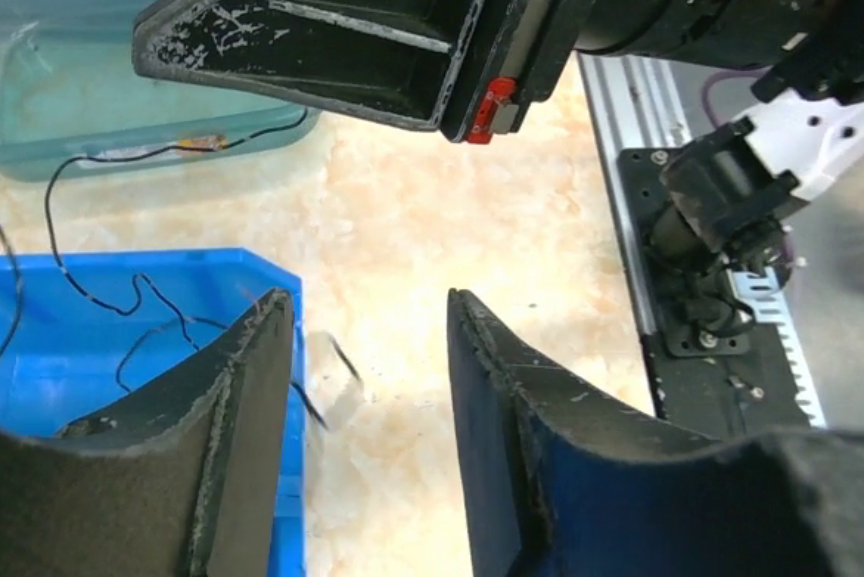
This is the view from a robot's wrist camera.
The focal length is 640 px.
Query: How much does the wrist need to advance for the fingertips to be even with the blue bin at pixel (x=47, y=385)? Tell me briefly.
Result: Roughly 13.6cm ahead of the tips.
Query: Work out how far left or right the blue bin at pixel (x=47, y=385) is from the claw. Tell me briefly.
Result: Best guess: 24.7cm to the left.
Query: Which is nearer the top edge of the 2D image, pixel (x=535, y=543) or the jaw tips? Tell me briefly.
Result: The jaw tips are closer to the top edge than pixel (x=535, y=543).
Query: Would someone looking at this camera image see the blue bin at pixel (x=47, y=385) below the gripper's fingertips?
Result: Yes.
